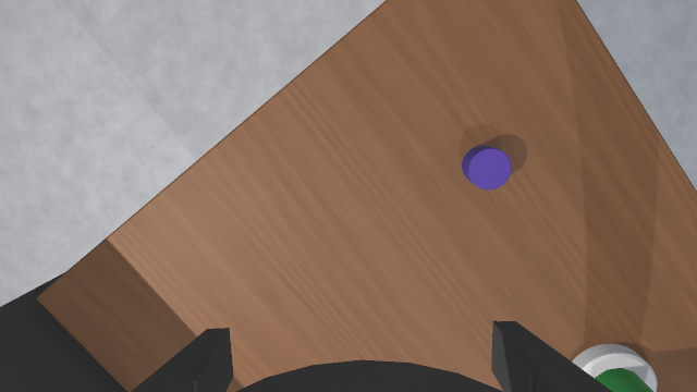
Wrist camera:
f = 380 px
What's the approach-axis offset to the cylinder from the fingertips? Roughly 0.262 m
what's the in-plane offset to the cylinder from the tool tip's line 0.126 m to the right / 0.031 m up
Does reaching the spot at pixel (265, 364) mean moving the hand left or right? Left
